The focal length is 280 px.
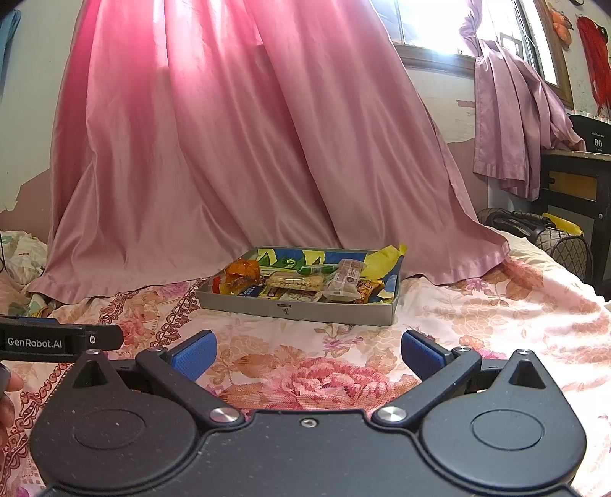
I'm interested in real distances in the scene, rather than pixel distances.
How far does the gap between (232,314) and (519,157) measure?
0.829m

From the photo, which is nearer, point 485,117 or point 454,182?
point 454,182

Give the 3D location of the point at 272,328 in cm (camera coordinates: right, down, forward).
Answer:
(-5.5, 9.9, 42.7)

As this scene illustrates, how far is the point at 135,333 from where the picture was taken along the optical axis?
0.416m

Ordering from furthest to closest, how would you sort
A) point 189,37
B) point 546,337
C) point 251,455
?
point 189,37, point 546,337, point 251,455

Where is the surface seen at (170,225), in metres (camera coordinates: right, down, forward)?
(-0.369, -0.101, 0.696)

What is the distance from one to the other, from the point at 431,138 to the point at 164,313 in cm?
66.9

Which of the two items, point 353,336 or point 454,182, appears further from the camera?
point 454,182

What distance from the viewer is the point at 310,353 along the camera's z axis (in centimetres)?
36.5

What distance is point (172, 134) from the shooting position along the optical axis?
65.3cm

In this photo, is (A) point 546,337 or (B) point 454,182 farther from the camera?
(B) point 454,182

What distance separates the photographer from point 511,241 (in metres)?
0.448

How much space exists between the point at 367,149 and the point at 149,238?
59.4 centimetres

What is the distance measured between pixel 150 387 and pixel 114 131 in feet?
2.455

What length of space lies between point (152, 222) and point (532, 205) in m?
1.163

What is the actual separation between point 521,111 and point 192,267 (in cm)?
102.2

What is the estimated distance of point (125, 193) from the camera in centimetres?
61.2

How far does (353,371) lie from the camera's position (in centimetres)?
32.5

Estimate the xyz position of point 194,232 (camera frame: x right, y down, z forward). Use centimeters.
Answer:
(-30.1, -8.1, 70.7)

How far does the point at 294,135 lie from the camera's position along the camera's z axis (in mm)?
649

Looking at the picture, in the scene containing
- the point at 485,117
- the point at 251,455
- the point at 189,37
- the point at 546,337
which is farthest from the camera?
the point at 485,117

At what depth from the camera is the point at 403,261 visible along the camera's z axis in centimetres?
57.9

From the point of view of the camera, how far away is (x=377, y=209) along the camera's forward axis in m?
0.631
